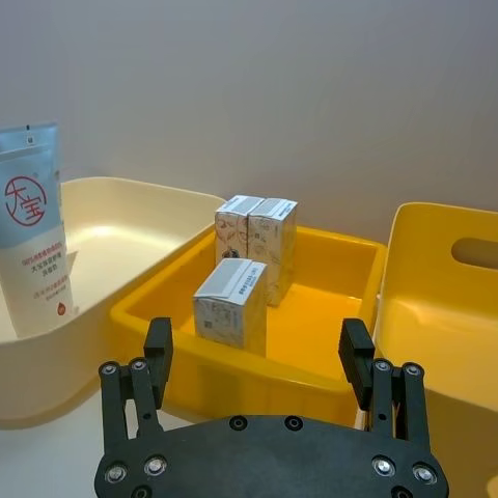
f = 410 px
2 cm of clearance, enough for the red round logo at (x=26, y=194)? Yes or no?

No

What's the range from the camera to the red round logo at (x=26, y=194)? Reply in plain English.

Estimated at 30.9 cm.

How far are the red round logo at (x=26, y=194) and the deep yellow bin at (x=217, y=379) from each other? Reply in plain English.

That's roughly 19.9 cm.

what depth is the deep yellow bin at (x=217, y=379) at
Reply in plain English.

Estimated at 27.3 cm.

